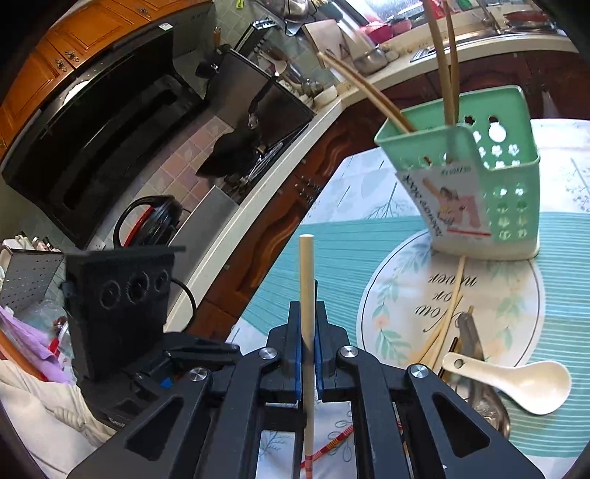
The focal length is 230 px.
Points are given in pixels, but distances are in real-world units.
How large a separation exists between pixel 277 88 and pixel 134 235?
705 mm

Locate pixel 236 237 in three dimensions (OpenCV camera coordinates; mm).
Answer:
(-156, -34, 508)

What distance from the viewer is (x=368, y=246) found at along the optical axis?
1.006 feet

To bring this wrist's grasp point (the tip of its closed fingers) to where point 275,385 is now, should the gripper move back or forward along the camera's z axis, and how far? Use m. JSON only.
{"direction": "back", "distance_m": 0.063}

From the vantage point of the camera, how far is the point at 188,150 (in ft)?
2.942

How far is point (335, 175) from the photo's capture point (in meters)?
0.538

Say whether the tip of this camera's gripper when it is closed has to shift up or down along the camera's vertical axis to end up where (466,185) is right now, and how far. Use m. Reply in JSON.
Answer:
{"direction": "up", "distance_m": 0.085}

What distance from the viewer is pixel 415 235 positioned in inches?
10.19

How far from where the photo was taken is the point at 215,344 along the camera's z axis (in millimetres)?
167

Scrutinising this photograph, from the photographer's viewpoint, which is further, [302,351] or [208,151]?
[208,151]

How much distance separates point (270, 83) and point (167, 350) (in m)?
0.698

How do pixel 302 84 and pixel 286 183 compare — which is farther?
pixel 302 84

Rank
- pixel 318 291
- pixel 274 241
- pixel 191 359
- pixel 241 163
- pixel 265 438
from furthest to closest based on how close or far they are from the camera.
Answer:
pixel 241 163 > pixel 274 241 > pixel 318 291 > pixel 265 438 > pixel 191 359

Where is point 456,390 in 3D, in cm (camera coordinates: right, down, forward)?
(12.3, 11.2, 12.5)

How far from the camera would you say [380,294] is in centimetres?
24.5

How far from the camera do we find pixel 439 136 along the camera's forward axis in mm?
115

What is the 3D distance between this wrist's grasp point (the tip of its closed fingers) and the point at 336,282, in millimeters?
183

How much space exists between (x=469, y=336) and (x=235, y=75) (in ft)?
3.308

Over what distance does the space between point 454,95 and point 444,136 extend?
0.030 m

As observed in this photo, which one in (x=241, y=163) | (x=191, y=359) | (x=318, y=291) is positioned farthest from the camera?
(x=241, y=163)

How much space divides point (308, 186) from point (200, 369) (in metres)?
0.626

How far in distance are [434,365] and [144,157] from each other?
1.142m

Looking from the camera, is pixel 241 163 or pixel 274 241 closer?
pixel 274 241

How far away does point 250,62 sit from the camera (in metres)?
0.591

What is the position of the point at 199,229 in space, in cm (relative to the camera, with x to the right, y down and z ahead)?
(-25.5, -5.5, 50.8)

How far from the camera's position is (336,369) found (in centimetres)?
7.4

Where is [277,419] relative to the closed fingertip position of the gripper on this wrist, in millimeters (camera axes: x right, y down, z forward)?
(-15, 54, -32)
